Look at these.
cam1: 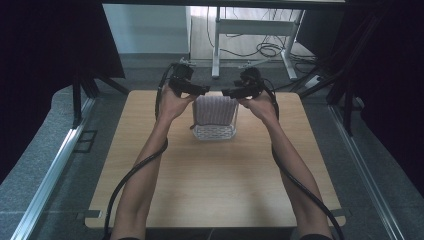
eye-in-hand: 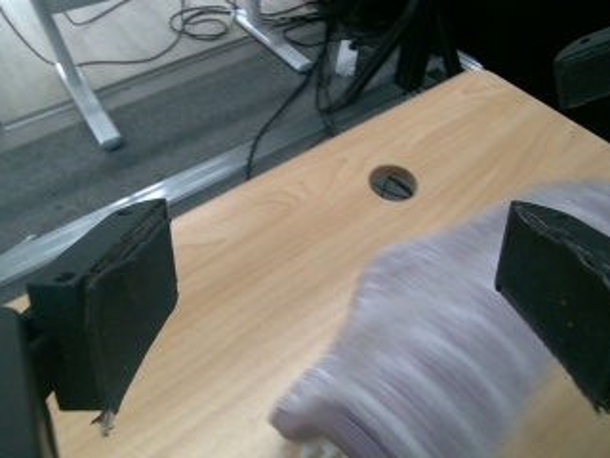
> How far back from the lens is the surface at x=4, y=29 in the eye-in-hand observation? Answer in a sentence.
As far as I can tell, the surface at x=4, y=29 in the eye-in-hand observation is 165 centimeters from the camera.
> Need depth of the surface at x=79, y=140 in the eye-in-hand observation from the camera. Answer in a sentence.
The estimated depth of the surface at x=79, y=140 in the eye-in-hand observation from the camera is 132 centimeters.
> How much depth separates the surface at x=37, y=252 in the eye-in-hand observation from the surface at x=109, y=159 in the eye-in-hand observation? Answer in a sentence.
Behind the surface at x=37, y=252 in the eye-in-hand observation, at a greater camera distance, sits the surface at x=109, y=159 in the eye-in-hand observation, by 23 centimeters.
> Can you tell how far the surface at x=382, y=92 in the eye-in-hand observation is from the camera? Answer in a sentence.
The z-distance from the camera to the surface at x=382, y=92 in the eye-in-hand observation is 156 centimeters.
